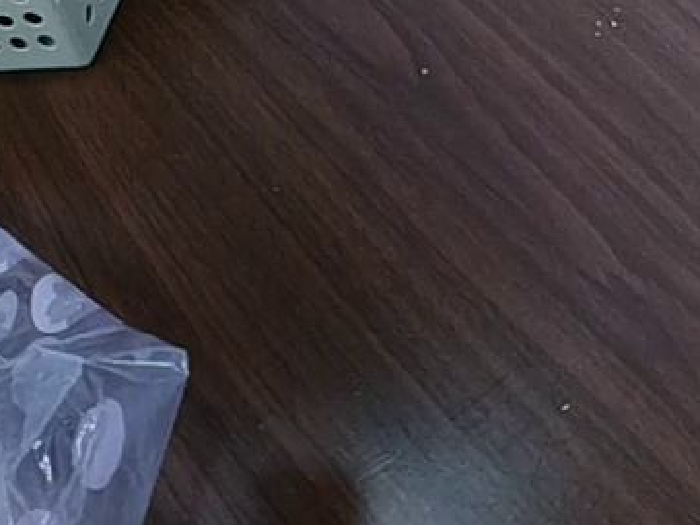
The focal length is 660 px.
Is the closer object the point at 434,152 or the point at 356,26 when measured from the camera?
the point at 434,152

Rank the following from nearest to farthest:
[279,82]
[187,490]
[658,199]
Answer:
[187,490]
[658,199]
[279,82]

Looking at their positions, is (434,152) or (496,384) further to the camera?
(434,152)

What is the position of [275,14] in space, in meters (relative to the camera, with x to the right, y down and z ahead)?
(-0.035, -0.113, 0.286)

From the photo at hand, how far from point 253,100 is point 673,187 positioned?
0.18 meters

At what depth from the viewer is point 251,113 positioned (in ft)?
0.86

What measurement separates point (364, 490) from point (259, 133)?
0.468ft

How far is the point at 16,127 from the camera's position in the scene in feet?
0.87

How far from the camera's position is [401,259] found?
0.774ft

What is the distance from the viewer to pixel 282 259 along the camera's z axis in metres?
0.24

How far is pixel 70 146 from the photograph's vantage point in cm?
26.0

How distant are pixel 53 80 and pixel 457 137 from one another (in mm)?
182

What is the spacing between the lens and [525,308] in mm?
228

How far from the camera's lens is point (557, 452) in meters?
0.21

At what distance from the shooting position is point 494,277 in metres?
0.23

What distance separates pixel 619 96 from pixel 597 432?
147 millimetres

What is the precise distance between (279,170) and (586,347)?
0.13 metres

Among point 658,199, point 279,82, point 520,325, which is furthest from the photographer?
point 279,82

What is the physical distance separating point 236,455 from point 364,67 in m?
0.17

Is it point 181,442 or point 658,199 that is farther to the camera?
point 658,199

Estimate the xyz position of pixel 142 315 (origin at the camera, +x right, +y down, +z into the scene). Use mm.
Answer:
(-74, 18, 229)

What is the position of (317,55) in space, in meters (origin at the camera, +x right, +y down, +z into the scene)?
(-0.014, -0.089, 0.275)

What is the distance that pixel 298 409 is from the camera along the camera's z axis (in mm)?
215
